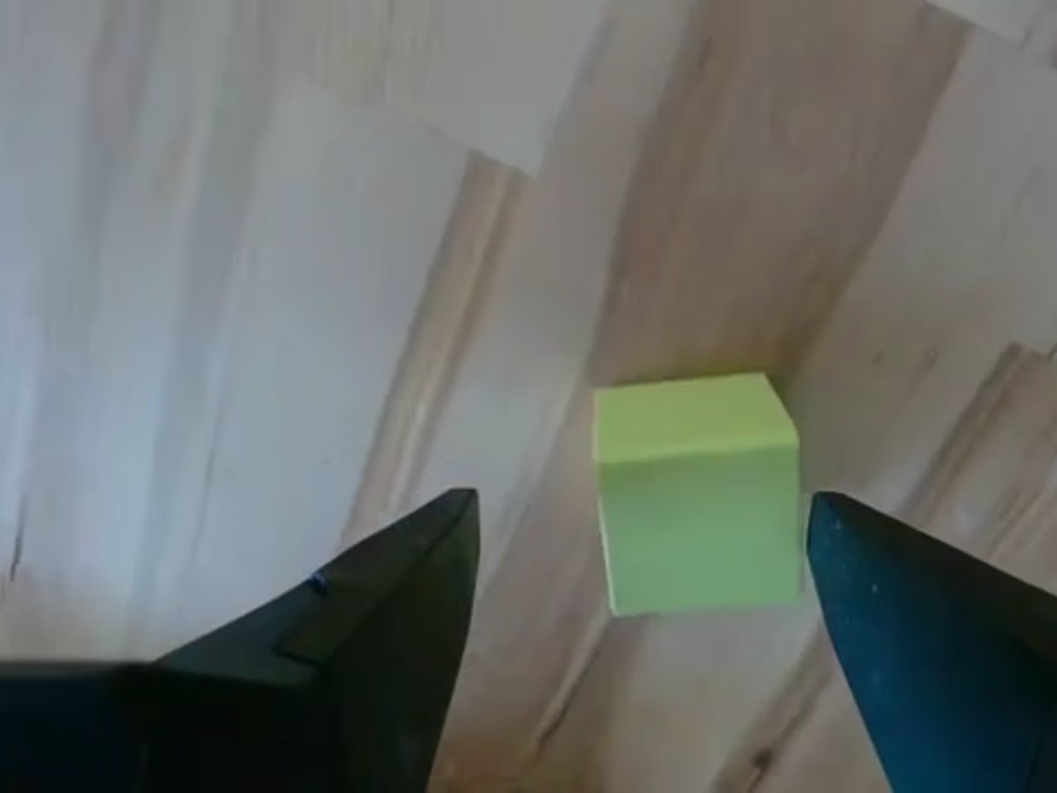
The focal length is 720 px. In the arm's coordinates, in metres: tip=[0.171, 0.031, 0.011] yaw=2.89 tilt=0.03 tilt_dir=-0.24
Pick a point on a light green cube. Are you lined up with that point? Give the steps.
Light green cube: pixel (699, 439)
Where the gripper would land: (658, 523)
Error right in the picture ≈ 0.006 m
Error up in the picture ≈ 0.013 m
Picture right, in the arm's axes = (cos(yaw), sin(yaw)) = (cos(2.89), sin(2.89)) = (-0.969, 0.249)
Picture up, in the arm's axes = (-sin(yaw), cos(yaw)) = (-0.249, -0.969)
Move = error right * picture right + error up * picture up = 0.006 * (-0.969, 0.249) + 0.013 * (-0.249, -0.969) = (-0.009, -0.011) m
Target = tip + move = (0.171, 0.031) + (-0.009, -0.011) = (0.162, 0.020) m
Distance to move = sqrt((-0.009)^2 + (-0.011)^2) = 0.014 m
Lined up (within 0.02 m)? 0.014 < 0.02, so yes
